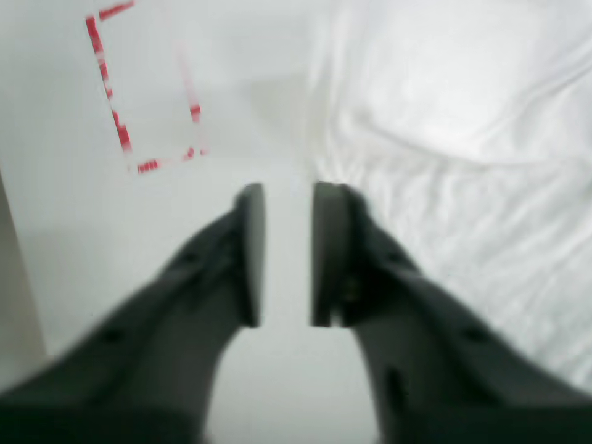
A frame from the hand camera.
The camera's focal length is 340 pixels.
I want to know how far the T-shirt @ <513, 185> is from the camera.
I'd say 9.5 inches.
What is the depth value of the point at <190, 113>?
Depth: 11.8 inches.
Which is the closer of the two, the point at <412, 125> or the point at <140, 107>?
The point at <412, 125> sits closer.
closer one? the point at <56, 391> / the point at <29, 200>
The point at <56, 391> is nearer the lens.
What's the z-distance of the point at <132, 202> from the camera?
It's about 12.4 inches away.
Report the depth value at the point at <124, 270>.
About 12.5 inches from the camera.
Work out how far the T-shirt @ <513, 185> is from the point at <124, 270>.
Straight line: 13.3 inches.
